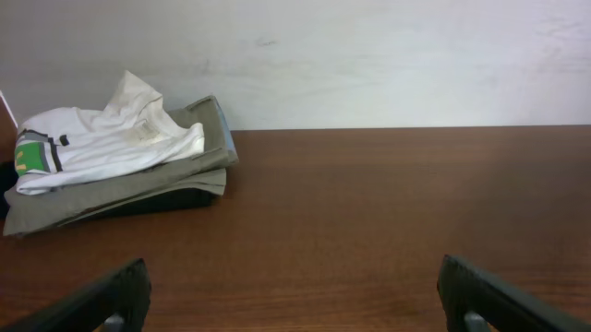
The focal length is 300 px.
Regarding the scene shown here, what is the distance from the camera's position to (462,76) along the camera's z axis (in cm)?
57.9

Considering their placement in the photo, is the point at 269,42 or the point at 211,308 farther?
the point at 269,42

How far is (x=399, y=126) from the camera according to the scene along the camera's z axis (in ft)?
2.069

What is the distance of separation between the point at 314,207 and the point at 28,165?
359 mm

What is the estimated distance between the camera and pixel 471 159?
0.513 m

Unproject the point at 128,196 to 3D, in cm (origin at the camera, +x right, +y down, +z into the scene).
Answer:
(-20.3, 3.7, 36.2)

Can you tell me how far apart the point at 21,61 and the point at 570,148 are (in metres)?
1.028

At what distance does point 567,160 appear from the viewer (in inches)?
19.88

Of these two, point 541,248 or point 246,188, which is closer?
point 541,248

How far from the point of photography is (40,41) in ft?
1.757

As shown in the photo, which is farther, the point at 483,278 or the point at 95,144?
the point at 95,144

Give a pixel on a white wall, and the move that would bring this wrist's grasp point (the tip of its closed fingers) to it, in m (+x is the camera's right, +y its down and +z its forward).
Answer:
[370, 55], offset (0.139, -0.240, 0.460)

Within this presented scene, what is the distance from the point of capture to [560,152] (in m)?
0.532

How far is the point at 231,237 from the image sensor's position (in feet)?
1.155

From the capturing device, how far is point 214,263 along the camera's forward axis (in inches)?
12.54

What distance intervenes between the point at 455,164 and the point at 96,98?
680 millimetres

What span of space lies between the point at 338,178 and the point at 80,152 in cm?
36.6

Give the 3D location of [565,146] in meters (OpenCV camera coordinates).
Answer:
(0.503, -0.038, 0.553)
